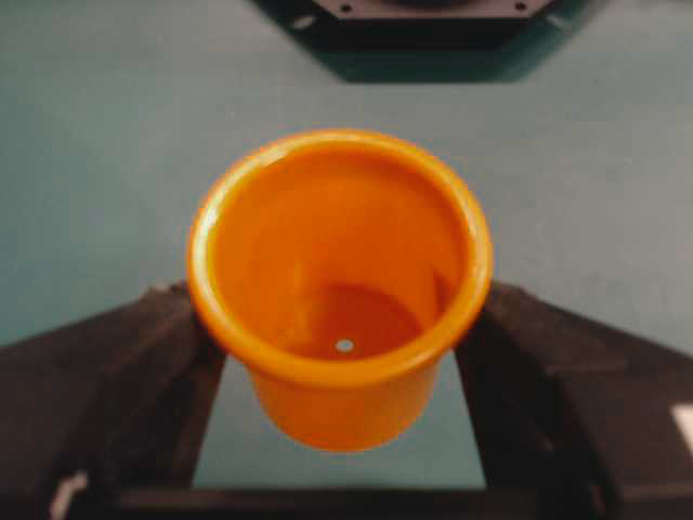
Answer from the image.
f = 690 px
**Question:** At which pixel can you see the cup, and how far away, in centimeters?
**Answer:** (341, 271), 15 centimeters

